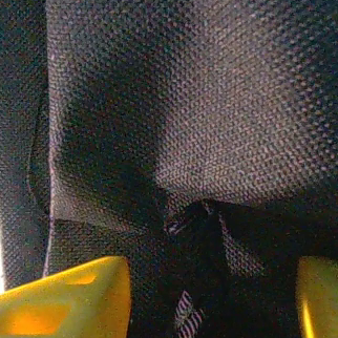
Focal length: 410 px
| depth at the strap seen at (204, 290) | 0.108 metres |
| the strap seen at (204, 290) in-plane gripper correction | 0.002 metres to the left, 0.015 metres down |
